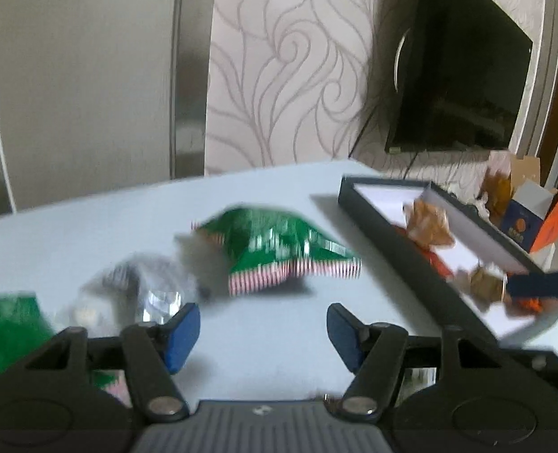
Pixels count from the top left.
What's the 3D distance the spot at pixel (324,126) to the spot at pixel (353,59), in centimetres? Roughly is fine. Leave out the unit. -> 17
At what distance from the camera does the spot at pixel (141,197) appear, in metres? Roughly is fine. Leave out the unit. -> 0.40
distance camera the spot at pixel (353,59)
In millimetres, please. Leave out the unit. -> 659
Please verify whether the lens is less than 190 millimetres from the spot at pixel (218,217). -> no
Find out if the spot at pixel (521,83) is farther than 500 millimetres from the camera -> yes
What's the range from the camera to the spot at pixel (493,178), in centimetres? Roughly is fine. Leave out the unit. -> 144
